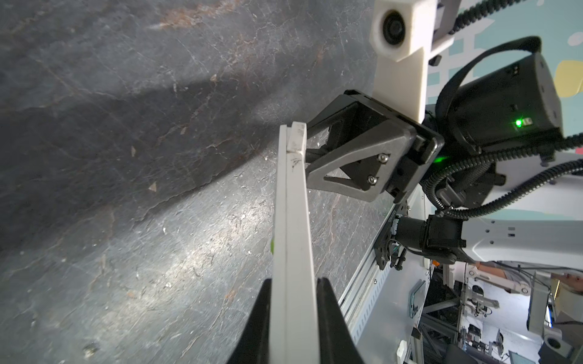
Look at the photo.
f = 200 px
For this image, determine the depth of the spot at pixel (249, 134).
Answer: About 18.9 cm
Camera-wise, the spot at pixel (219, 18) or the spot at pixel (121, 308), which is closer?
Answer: The spot at pixel (121, 308)
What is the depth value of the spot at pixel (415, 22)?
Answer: About 11.9 cm
